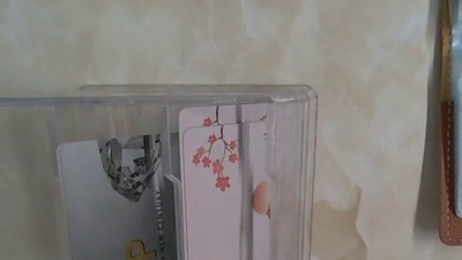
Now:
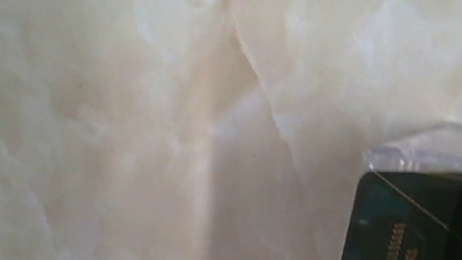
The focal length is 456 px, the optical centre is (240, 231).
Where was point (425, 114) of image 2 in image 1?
[70, 82]
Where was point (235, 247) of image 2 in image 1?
out of view
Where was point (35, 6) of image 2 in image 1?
out of view
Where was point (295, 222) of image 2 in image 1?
[3, 191]
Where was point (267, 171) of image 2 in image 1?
out of view
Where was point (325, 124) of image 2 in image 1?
out of view
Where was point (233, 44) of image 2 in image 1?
out of view
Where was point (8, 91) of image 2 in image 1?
out of view
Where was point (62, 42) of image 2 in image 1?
out of view
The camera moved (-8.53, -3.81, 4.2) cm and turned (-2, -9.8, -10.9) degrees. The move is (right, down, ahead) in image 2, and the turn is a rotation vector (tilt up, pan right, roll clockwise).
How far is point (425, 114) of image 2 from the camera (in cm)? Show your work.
Match in image 1: (70, 82)
Lens distortion: small
Without the rotation = (70, 82) rotated by (2, 9.8, 10.9) degrees = (183, 49)
Shift in x = 183 - 425 = -242 px
Pixels from centre = 183 - 240 = -57 px
Depth = (focal length * move right - pixels from centre * move ahead) / shift = (456 * (-8.53) - (-57) * 4.2) / (-242) = (-3889.68 - (-239.4)) / (-242) = -3650.28 / (-242) = 15.1 cm
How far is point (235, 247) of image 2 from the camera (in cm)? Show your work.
Match in image 1: out of view, so can't triangulate
Depth by eye ≈ 18.4 cm
